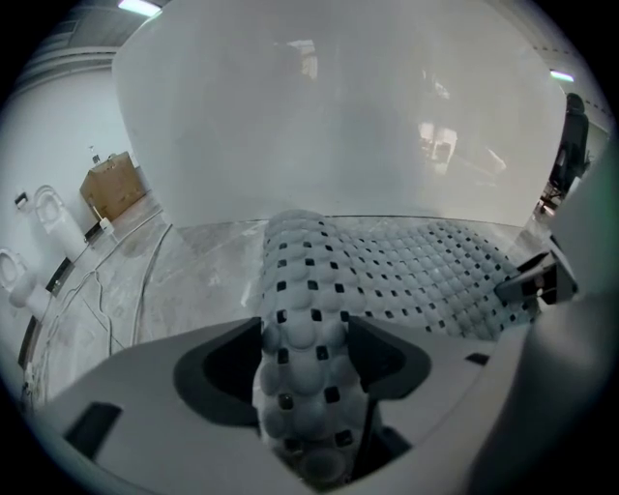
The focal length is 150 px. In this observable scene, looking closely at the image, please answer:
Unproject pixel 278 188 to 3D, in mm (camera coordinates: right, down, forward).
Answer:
(-63, -123, 284)

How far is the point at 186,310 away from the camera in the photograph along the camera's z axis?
7.50 inches

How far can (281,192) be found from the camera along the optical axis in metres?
0.291

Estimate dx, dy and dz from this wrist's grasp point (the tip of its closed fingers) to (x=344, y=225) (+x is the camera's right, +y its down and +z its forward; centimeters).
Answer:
(6.6, -9.8, 18.2)

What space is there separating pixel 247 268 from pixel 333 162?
245mm

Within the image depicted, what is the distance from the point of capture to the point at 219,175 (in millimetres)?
266

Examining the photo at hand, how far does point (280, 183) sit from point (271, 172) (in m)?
0.027

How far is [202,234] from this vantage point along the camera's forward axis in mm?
331

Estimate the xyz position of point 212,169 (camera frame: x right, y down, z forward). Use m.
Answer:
(-0.206, -0.167, 0.256)

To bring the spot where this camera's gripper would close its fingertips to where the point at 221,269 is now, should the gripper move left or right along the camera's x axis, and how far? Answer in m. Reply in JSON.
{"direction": "left", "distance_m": 0.170}

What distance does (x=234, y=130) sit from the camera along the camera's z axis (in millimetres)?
204

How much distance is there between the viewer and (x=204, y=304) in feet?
0.655

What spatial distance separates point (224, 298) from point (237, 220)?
21.1 cm

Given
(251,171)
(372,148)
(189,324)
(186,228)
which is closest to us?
(189,324)

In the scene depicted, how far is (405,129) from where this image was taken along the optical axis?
0.181m

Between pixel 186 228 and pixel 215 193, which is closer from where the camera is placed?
pixel 215 193

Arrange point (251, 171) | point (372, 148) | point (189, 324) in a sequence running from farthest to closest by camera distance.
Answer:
1. point (251, 171)
2. point (372, 148)
3. point (189, 324)

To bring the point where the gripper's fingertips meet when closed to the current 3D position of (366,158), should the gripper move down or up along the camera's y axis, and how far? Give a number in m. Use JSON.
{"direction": "up", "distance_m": 0.216}

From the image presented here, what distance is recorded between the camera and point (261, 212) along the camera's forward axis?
327 mm

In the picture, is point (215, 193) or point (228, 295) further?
point (215, 193)

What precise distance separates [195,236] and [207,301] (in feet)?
0.716

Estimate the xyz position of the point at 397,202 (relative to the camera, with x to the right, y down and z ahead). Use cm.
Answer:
(19.3, -9.8, 27.9)

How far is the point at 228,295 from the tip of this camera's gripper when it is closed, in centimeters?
16.9

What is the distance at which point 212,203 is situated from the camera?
31.5 centimetres

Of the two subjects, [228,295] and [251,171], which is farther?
[251,171]

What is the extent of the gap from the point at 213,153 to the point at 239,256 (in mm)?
219

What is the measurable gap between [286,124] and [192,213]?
0.334 m
